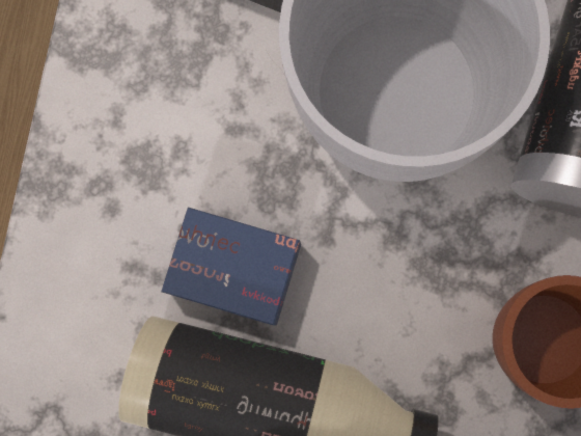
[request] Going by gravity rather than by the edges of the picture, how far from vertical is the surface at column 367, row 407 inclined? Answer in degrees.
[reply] approx. 51 deg
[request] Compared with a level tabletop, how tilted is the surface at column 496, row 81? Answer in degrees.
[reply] approx. 78 deg
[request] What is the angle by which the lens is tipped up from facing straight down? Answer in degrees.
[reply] approx. 8 deg
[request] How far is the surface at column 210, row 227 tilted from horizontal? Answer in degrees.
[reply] approx. 0 deg
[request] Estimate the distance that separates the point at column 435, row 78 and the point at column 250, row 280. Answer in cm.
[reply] approx. 16.0 centimetres
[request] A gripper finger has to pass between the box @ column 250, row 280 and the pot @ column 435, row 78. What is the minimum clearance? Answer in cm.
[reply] approx. 4.7 centimetres
